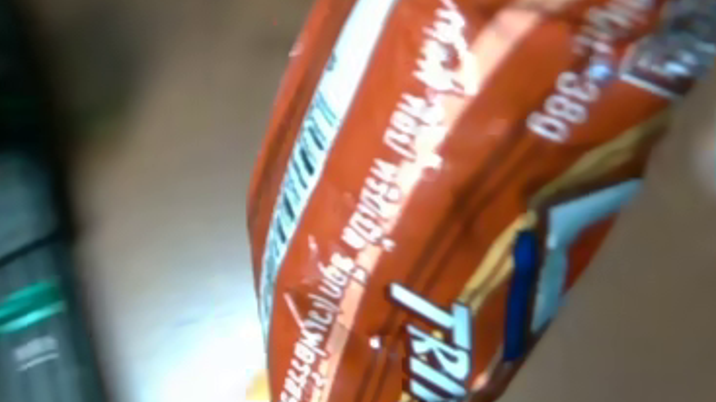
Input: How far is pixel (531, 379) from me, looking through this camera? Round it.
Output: around 31 cm
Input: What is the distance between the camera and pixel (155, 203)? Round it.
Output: around 40 cm
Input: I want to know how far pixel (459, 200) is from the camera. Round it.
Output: around 6 cm
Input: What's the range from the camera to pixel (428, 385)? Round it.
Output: around 6 cm
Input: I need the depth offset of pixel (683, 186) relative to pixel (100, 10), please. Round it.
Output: around -13 cm
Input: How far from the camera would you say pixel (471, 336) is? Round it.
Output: around 6 cm
